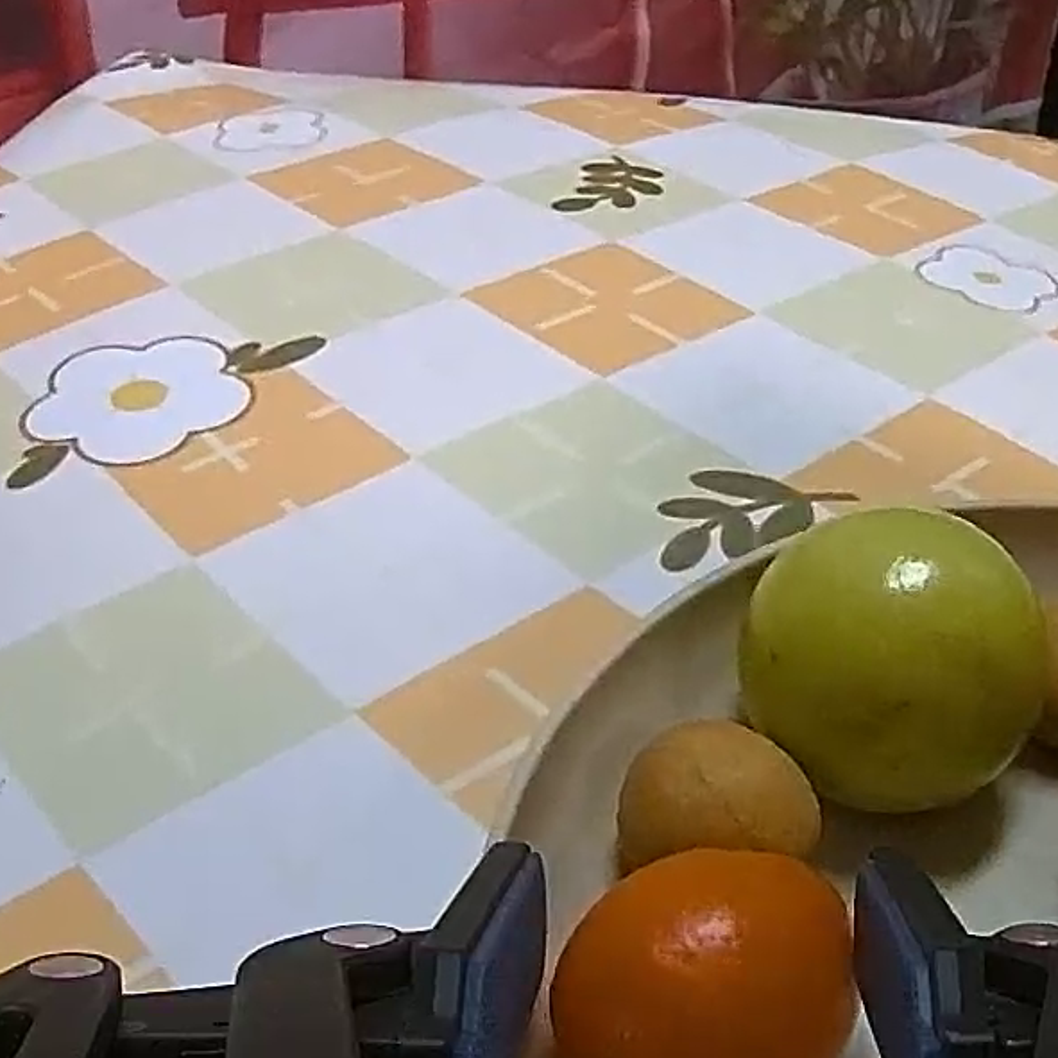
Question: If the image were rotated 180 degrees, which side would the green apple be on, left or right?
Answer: Left

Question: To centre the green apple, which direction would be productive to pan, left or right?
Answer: Right

